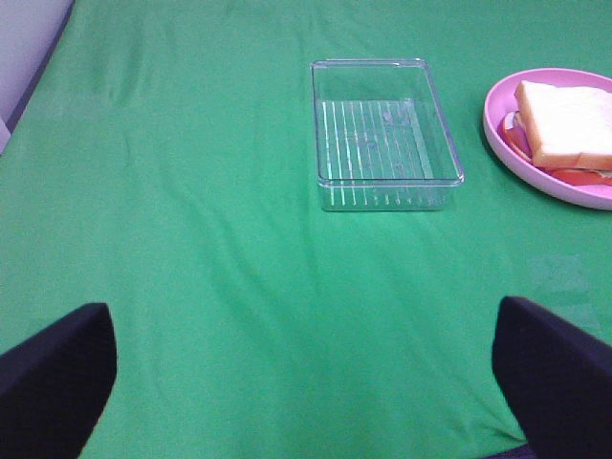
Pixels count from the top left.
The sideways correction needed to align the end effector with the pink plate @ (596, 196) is 27.7 cm to the right.
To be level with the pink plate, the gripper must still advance 31.4 cm.
